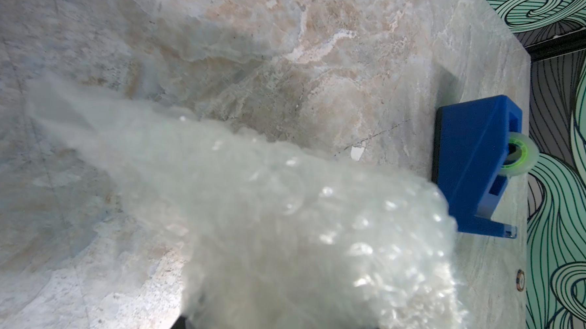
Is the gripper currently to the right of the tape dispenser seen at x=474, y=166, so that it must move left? no
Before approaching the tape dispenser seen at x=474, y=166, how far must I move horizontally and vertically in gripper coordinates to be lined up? right: 23.7 cm, down: 3.3 cm
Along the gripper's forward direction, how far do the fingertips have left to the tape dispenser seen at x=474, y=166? 16.6 cm
